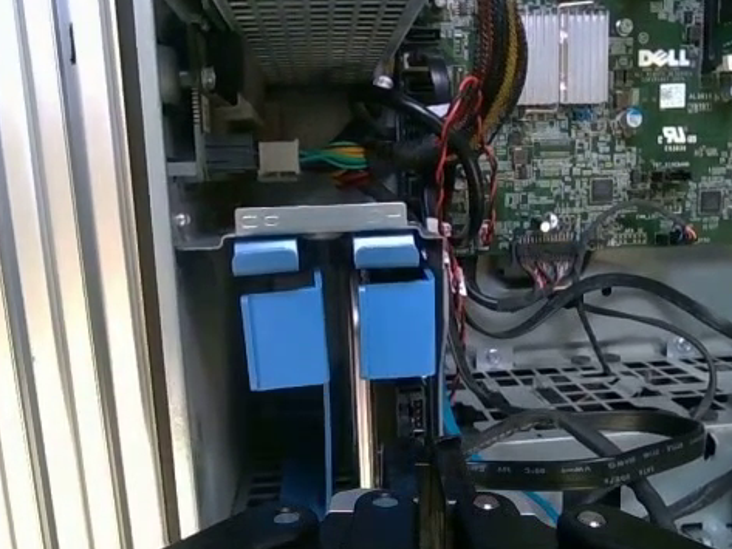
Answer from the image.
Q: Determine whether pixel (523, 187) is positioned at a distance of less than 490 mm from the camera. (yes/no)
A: yes
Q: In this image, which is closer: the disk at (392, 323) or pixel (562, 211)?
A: disk at (392, 323)
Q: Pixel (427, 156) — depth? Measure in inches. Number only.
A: 9.5
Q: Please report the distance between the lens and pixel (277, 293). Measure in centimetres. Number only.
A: 16.0
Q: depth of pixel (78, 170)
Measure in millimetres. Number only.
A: 307
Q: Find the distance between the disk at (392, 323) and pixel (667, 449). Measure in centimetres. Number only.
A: 8.6
